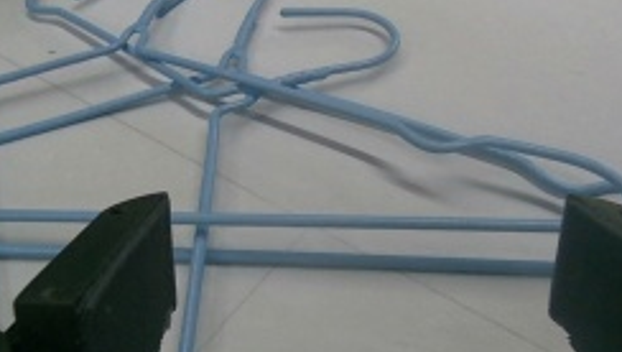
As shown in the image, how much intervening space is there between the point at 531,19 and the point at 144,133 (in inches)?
7.80

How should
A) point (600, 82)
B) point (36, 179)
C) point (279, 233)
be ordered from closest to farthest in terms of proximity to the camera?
1. point (279, 233)
2. point (36, 179)
3. point (600, 82)

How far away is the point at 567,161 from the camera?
21.7 cm

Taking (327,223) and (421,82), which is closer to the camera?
(327,223)

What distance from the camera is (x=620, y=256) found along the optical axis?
8.2cm

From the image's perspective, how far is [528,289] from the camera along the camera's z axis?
18.0cm

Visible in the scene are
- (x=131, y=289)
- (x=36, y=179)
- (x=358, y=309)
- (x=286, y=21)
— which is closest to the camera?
(x=131, y=289)

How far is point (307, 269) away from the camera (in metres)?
0.190

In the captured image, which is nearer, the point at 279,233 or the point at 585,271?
the point at 585,271

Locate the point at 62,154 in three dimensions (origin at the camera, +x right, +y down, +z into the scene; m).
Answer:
(-0.106, -0.009, 0.236)

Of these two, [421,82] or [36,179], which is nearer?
[36,179]

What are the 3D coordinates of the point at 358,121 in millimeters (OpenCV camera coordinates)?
(20, -23, 239)

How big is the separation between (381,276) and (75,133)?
150mm

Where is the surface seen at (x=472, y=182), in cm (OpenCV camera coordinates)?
(6.2, 0.3, 21.3)

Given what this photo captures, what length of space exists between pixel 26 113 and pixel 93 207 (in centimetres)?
7.4

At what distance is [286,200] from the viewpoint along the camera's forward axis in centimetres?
21.3

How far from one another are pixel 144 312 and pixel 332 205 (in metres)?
0.131

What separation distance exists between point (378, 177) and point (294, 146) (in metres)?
0.038

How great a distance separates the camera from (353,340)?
0.172 meters

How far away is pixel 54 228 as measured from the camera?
210mm

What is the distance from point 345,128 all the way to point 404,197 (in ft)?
0.144

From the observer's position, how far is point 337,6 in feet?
0.984

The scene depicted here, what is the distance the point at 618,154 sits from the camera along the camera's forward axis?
218 mm
